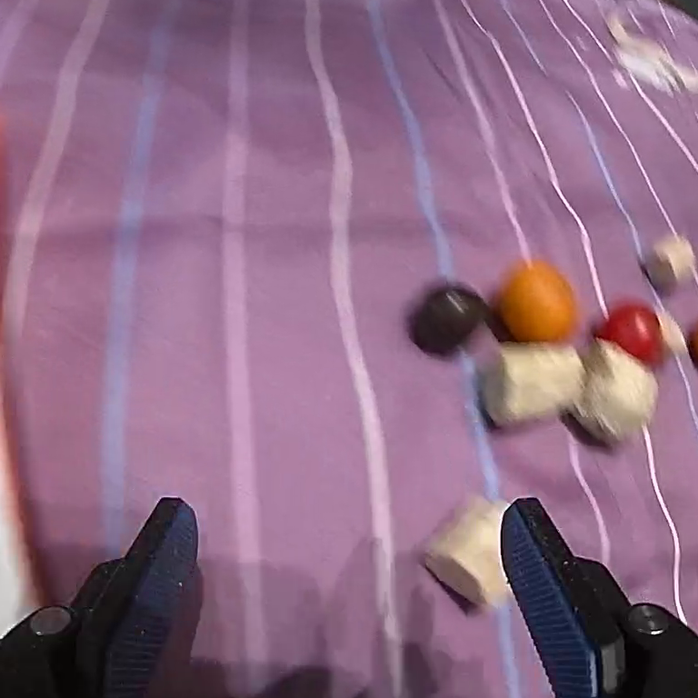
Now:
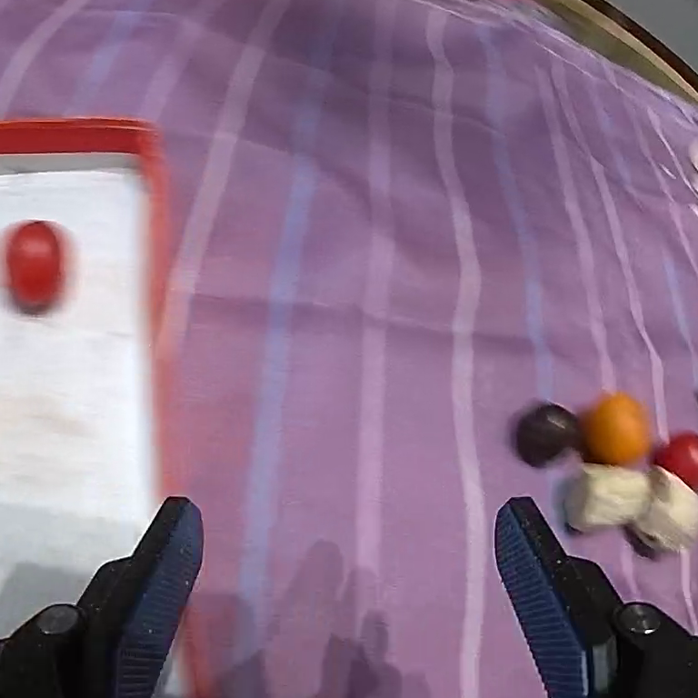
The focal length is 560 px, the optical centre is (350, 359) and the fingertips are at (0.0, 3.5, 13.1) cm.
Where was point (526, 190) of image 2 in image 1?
[411, 73]
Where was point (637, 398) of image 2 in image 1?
[561, 269]
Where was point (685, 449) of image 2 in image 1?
[629, 322]
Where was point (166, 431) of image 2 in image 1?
[15, 375]
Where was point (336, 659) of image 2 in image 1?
[232, 607]
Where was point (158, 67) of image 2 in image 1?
[4, 26]
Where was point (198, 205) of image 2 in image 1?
[45, 149]
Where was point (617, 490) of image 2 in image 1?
[544, 373]
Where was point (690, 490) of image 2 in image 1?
[639, 365]
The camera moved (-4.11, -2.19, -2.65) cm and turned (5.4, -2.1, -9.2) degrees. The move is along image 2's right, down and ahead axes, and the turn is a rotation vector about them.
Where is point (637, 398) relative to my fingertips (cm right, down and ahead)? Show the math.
Same point in image 1: (561, 269)
Lens distortion: too large to triangulate
Depth: about 27.5 cm
Right of the camera: about 15.6 cm
Down from the camera: about 2.1 cm
From the fingertips = (right, down, depth) - fingertips = (15.6, 2.1, 27.5) - (0.0, 3.5, 13.1) = (15.6, -1.4, 14.4) cm
Between the fingers? no
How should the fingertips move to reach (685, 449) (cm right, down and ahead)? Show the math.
Same point in image 1: (629, 322)
Lens distortion: too large to triangulate
Depth: about 24.0 cm
Right of the camera: about 16.7 cm
Down from the camera: about 4.5 cm
From the fingertips = (right, down, depth) - fingertips = (16.7, 4.5, 24.0) - (0.0, 3.5, 13.1) = (16.7, 1.0, 10.9) cm
Between the fingers? no
